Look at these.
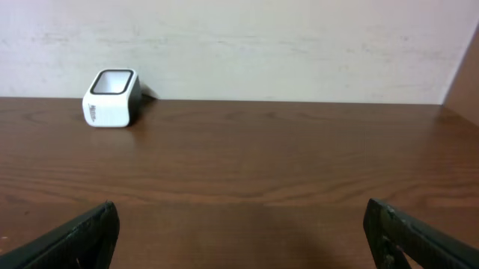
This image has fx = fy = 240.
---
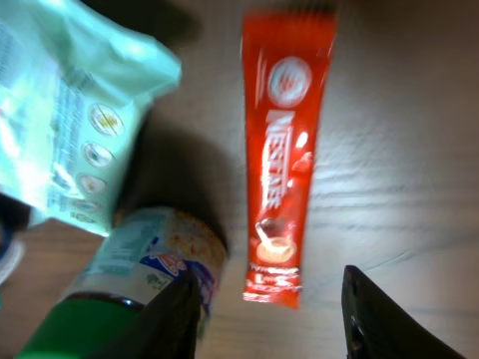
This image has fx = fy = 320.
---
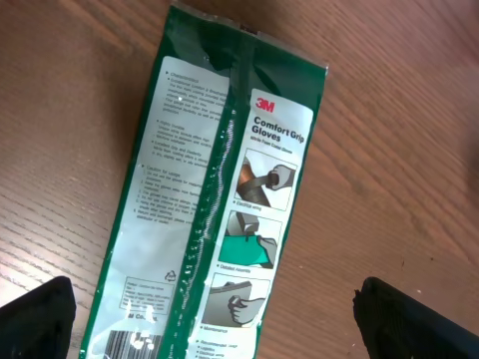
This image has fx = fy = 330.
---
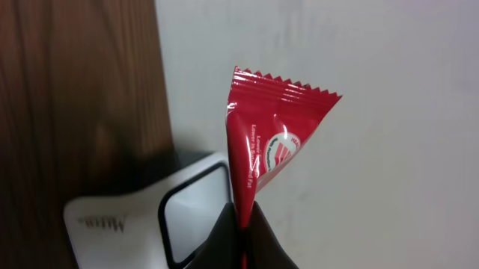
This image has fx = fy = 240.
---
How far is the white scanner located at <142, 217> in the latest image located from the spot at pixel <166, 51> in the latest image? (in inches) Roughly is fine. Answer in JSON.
{"value_in": 8}
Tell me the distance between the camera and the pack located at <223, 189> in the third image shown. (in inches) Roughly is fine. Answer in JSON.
{"value_in": 9}
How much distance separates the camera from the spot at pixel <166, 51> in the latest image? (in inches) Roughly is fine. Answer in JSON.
{"value_in": 11}
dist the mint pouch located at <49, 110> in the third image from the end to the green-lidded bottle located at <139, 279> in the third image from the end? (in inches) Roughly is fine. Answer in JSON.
{"value_in": 3}
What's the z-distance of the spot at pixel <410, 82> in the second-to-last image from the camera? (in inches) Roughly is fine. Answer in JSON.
{"value_in": 13}
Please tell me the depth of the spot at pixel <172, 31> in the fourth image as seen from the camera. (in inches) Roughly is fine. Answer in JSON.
{"value_in": 11}
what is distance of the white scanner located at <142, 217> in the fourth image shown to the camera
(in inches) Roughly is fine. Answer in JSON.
{"value_in": 7}
